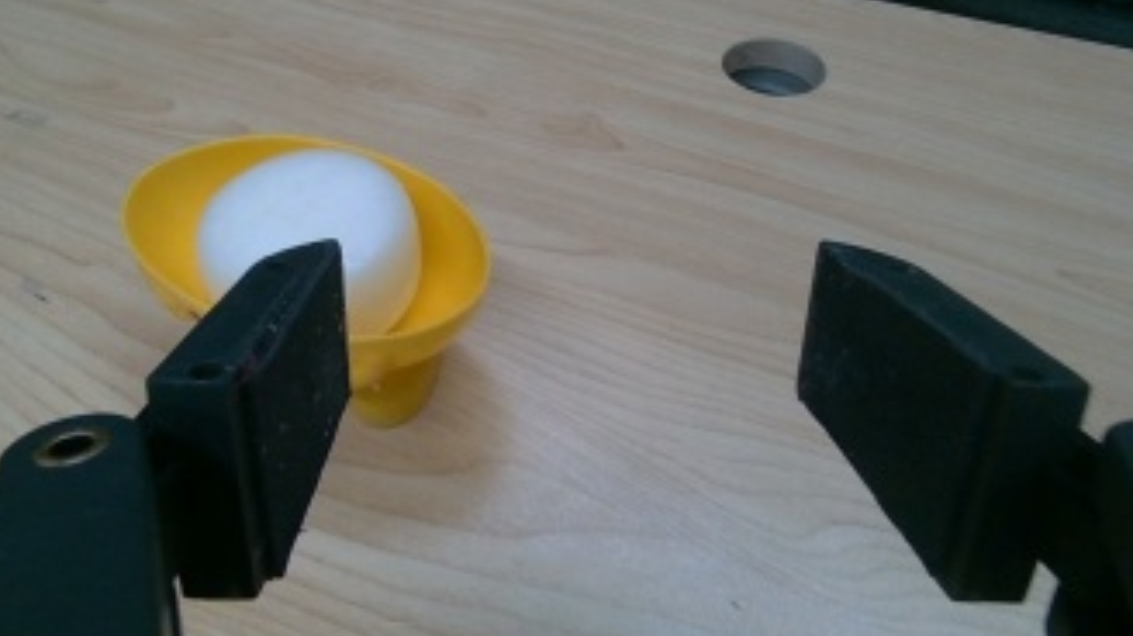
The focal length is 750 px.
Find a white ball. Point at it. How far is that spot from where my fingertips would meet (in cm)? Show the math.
Where the fingertips would meet: at (572, 309), depth ≈ 11.2 cm
White ball: at (319, 195), depth ≈ 22.0 cm
Ahead = object depth − fingertip depth = 22.0 − 11.2 = 10.8 cm
Right of the fingertips ≈ -6.6 cm
Down from the fingertips ≈ -2.7 cm
Total distance = √(ahead² + right² + down²) = √(10.8² + (-6.6)² + (-2.7)²) = 12.9 cm
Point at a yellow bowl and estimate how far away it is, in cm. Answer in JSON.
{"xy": [395, 361], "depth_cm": 21.0}
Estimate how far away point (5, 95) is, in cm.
38.4
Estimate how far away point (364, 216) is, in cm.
21.6
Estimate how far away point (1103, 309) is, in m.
0.265
